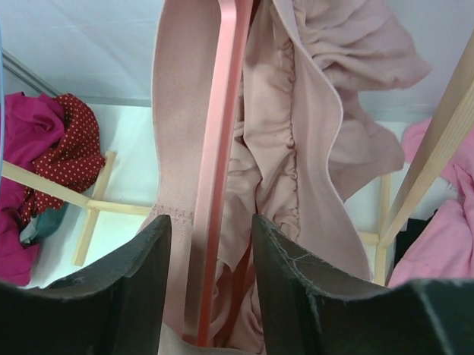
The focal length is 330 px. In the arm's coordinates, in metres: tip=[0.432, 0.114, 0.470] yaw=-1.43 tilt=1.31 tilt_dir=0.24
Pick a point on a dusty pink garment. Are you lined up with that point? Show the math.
Dusty pink garment: pixel (328, 45)
Where the gripper would land if lowered vertically: (210, 220)
Gap right in the picture ≈ 0.063 m
Gap up in the picture ≈ 0.088 m
Picture right, in the arm's axes = (cos(yaw), sin(yaw)) = (cos(-1.43), sin(-1.43)) = (0.140, -0.990)
Picture up, in the arm's axes = (-sin(yaw), cos(yaw)) = (0.990, 0.140)
Move = gap right * picture right + gap up * picture up = 0.063 * (0.140, -0.990) + 0.088 * (0.990, 0.140) = (0.096, -0.050) m
Goal = tip + move = (0.432, 0.114) + (0.096, -0.050) = (0.528, 0.064) m
Distance to move = sqrt(0.096^2 + (-0.050)^2) = 0.108 m
Lined up (within 0.02 m)? 0.108 >= 0.02, so no
